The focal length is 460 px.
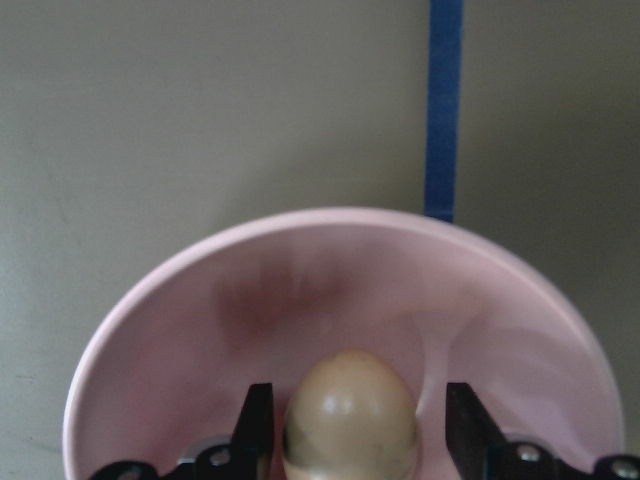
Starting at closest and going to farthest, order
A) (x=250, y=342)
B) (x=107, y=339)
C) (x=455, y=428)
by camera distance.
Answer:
(x=107, y=339) < (x=455, y=428) < (x=250, y=342)

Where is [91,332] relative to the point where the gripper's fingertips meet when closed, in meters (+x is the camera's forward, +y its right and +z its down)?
(0.003, -0.094, -0.025)

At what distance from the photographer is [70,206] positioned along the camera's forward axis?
0.497ft

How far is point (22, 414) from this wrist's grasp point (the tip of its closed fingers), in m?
0.126

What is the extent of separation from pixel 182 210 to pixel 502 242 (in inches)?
4.15

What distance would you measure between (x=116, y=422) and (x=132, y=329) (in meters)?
0.029

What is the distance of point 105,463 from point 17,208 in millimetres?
88

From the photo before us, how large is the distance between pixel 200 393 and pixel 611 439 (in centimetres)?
14.0

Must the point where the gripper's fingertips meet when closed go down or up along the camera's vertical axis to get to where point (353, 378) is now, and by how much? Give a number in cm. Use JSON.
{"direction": "up", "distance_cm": 1.8}

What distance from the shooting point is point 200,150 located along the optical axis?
0.145 metres

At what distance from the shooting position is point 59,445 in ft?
0.580

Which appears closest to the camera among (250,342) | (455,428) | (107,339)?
(107,339)

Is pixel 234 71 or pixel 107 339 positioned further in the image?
pixel 234 71

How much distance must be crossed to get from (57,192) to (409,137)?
0.376 feet

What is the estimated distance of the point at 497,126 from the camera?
0.143 meters

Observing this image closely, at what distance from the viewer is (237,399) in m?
0.157

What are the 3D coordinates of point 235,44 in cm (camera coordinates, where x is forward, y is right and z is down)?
(13.8, -2.6, -5.8)

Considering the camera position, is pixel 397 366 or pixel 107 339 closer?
pixel 107 339

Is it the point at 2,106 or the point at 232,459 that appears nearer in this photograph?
the point at 232,459

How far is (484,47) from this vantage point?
0.452 ft

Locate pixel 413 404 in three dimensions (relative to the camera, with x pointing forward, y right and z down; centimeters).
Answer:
(13.6, 2.6, 4.9)

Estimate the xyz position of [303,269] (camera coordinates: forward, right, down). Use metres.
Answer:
(0.130, -0.006, 0.009)

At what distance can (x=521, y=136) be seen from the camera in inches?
5.68

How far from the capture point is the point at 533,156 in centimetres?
14.6

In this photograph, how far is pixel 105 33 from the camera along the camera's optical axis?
0.452ft

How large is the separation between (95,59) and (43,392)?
0.395ft

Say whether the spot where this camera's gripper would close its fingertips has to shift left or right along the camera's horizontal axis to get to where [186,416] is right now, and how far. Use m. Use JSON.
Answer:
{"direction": "left", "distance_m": 0.054}
